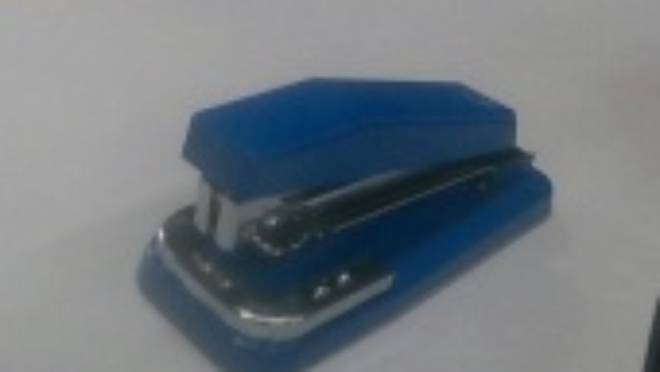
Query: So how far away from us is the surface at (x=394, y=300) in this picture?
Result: Approx. 23.3 cm
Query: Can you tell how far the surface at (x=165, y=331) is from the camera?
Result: Approx. 21.8 cm
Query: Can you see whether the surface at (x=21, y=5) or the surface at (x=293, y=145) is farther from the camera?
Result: The surface at (x=21, y=5)
